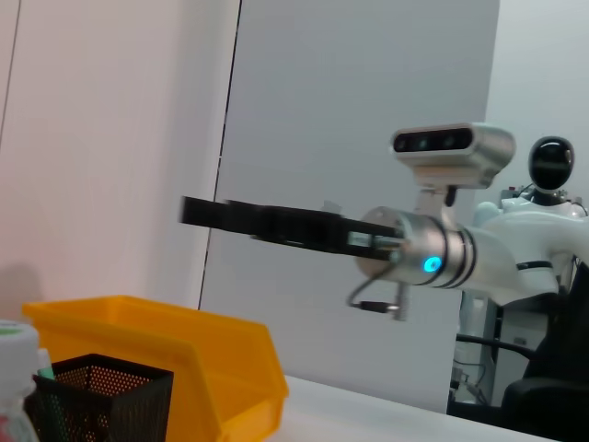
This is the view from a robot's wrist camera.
the spot at pixel [302, 337] camera depth ... 0.85 meters
camera-to-spot at pixel [367, 64] distance ... 0.83 meters
the spot at pixel [274, 61]/the spot at pixel [84, 203] farther from lens ... the spot at pixel [274, 61]
d(the spot at pixel [412, 189], the spot at pixel [454, 398]) ... 1.69 meters
